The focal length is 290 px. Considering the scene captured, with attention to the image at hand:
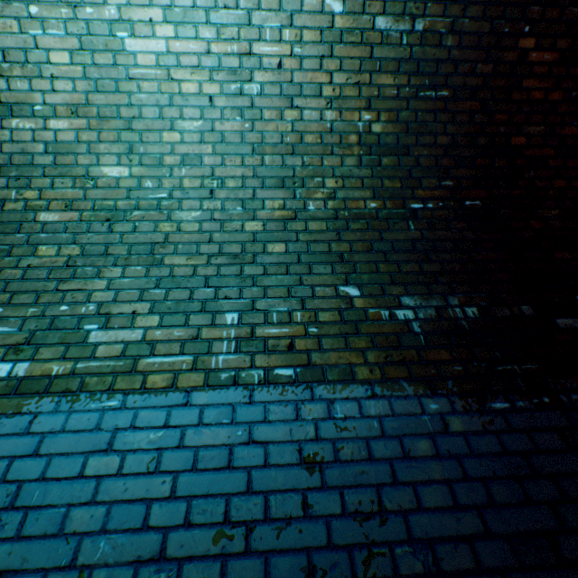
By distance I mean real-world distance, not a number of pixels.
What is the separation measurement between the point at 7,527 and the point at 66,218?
180 cm

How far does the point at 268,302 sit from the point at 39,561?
1417 millimetres

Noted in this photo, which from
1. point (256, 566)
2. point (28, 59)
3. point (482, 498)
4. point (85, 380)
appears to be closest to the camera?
point (256, 566)

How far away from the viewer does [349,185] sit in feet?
7.45

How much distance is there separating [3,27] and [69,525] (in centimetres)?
317

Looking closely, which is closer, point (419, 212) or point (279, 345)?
point (279, 345)

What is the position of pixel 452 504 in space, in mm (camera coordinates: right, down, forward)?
(672, 888, 1191)

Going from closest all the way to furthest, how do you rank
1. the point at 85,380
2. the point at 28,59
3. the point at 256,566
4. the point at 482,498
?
the point at 256,566, the point at 482,498, the point at 85,380, the point at 28,59

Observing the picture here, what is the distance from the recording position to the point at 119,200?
2.14 meters

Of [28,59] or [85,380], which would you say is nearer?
[85,380]

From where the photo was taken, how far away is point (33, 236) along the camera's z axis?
6.60ft

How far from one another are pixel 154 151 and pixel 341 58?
1622mm

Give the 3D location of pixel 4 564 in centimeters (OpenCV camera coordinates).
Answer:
(-102, 99, 104)

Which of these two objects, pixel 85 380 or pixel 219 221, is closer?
pixel 85 380

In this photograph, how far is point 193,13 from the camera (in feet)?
6.93

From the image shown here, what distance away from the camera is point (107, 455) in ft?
4.16

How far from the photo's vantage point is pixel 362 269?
201 centimetres

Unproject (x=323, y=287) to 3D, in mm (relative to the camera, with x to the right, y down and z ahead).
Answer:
(230, -9, 1913)

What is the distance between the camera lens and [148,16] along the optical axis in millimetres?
2104

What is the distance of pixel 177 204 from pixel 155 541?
1934mm

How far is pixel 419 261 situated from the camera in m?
2.06

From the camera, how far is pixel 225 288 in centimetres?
188

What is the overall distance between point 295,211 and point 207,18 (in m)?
1.55
